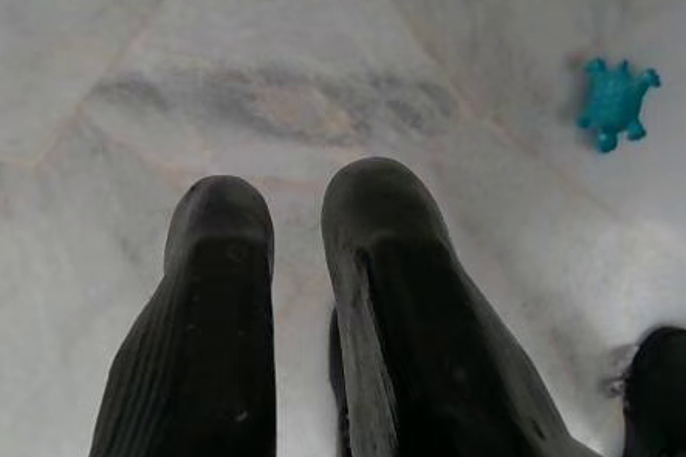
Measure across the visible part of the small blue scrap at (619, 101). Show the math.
Actual size ≈ 8.7 cm
Endpoints: (612, 149), (625, 61)
Apparent size = √((625 - 612)² + (149 - 61)²) = 89 px
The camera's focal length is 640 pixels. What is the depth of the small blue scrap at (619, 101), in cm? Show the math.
Depth = focal length · actual size / apparent size = 640 · 8.7 / 89 = 62.6 cm
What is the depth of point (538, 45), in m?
0.63
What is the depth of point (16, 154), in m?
0.69
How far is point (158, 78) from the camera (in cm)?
67.8
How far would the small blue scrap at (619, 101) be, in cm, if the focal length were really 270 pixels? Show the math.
Depth = focal length · actual size / apparent size = 270 · 8.7 / 89 = 26.4 cm
